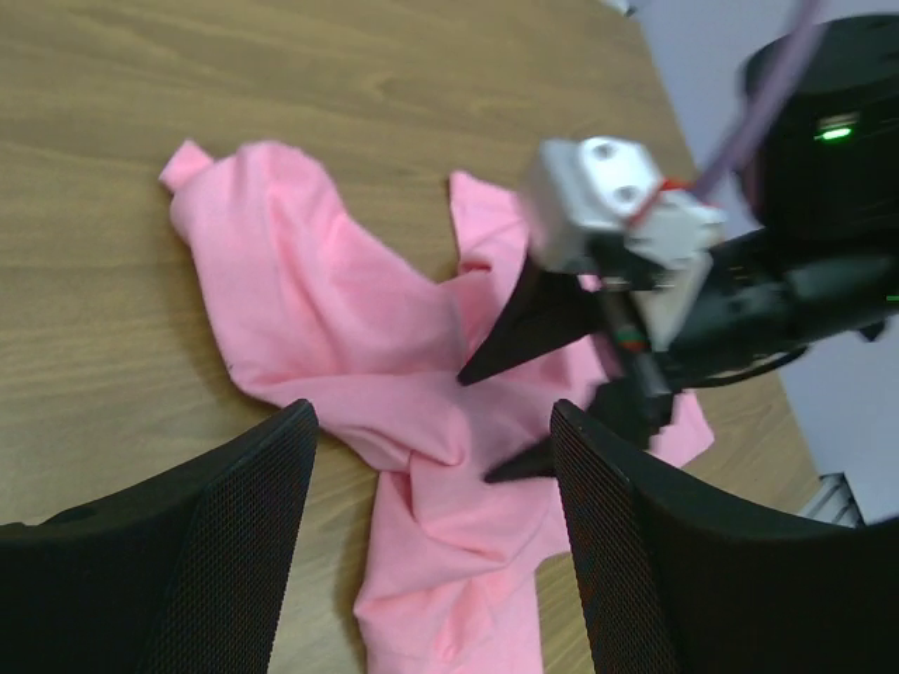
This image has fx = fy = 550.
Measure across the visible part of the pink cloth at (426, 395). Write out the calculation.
Actual span ~ 31.5 cm
Endpoints: (318, 164), (539, 636)
Apparent span = sqrt((539 - 318)**2 + (636 - 164)**2) = 521 px
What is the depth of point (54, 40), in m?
0.267
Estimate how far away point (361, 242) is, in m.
0.315
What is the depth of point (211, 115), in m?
0.309
